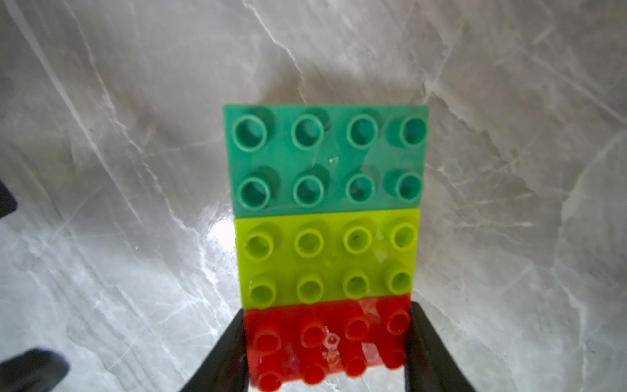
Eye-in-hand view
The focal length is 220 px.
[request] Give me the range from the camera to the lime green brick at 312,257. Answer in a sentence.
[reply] From the lens, the lime green brick at 312,257 is about 7.4 cm away.
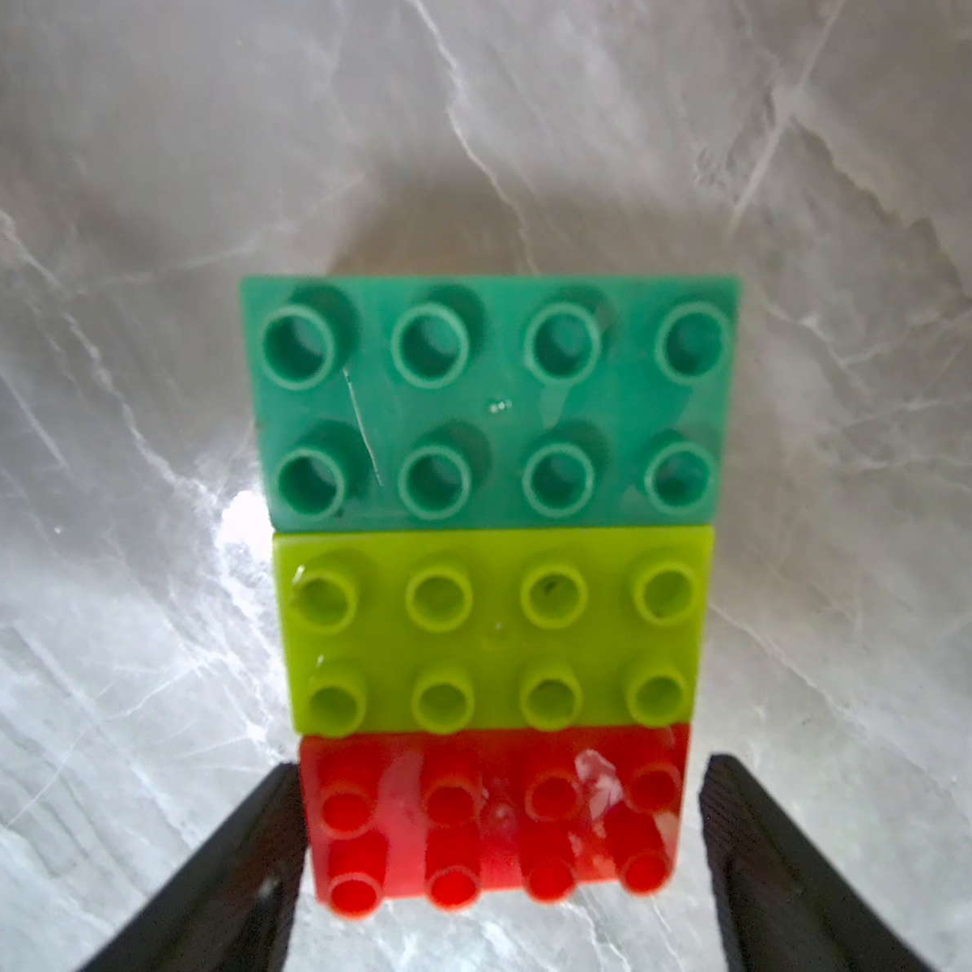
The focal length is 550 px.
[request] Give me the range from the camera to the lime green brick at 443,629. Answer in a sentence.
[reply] From the lens, the lime green brick at 443,629 is about 7.6 cm away.
